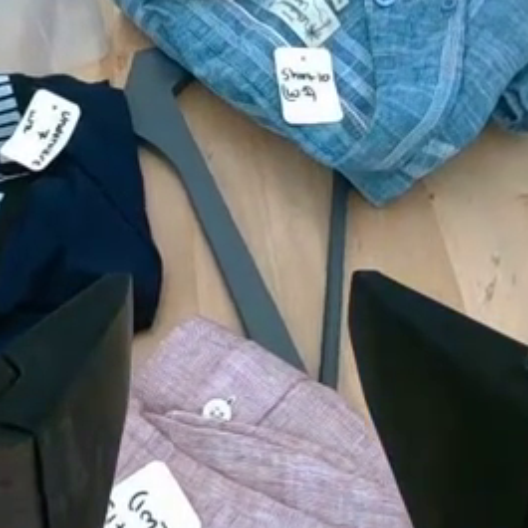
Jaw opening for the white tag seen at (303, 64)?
Somewhere near 3 cm.
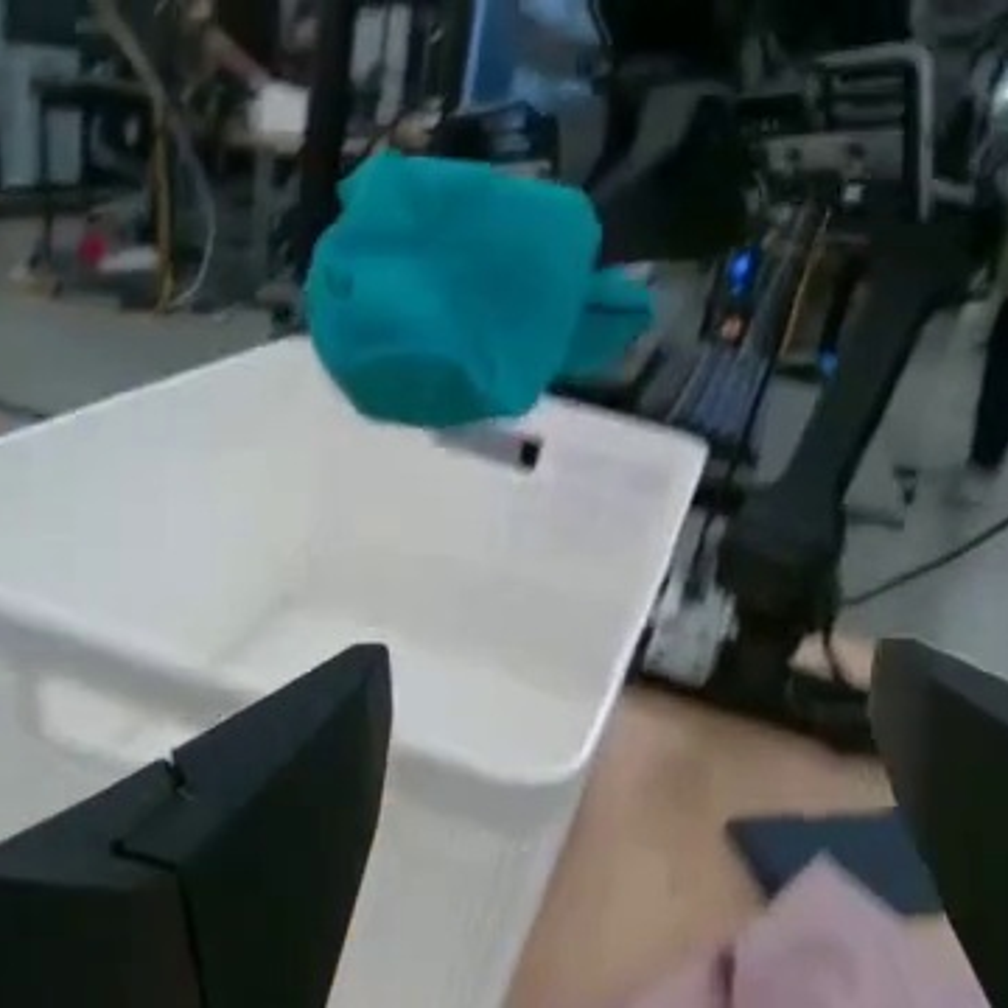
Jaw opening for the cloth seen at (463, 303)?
Somewhere near 7 cm.
